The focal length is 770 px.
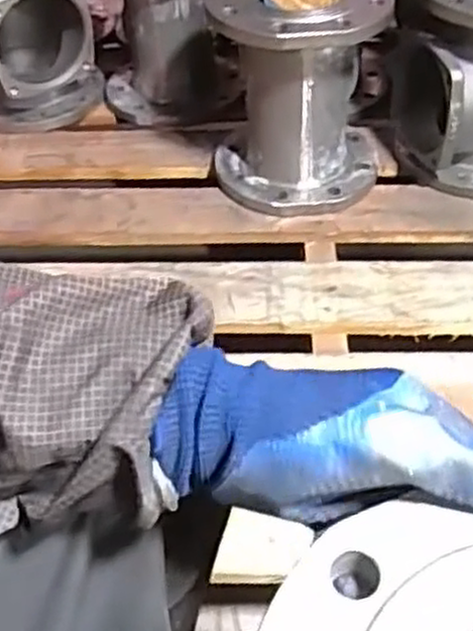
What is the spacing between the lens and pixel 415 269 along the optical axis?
867 mm

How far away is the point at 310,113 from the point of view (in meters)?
0.89

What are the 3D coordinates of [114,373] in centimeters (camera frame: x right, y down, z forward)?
(-4.8, 2.2, 31.1)

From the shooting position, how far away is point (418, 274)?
85.8 centimetres

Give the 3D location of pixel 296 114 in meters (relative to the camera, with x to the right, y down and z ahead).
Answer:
(0.072, -0.242, 0.906)

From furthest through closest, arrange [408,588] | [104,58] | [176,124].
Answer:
1. [104,58]
2. [176,124]
3. [408,588]

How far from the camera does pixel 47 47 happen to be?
1168mm

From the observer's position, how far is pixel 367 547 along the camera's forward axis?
304mm

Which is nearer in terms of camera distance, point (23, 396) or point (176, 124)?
point (23, 396)

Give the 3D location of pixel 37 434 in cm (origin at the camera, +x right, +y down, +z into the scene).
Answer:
(-7.6, 4.5, 30.4)

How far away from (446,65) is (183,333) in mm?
669

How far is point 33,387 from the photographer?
12.10 inches

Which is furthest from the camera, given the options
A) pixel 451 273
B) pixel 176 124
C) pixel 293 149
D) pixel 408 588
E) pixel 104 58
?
pixel 104 58

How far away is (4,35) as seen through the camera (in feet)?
3.69

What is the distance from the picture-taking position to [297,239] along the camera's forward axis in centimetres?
93.4

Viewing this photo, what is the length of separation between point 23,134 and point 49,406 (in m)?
0.88

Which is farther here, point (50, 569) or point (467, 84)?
point (467, 84)

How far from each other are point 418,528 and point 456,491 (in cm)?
2.1

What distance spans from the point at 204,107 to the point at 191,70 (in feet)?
0.19

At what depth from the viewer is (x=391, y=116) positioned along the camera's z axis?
105.1 cm

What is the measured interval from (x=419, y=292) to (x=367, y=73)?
0.46m

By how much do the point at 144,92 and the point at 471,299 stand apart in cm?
58.3

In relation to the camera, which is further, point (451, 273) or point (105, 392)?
point (451, 273)
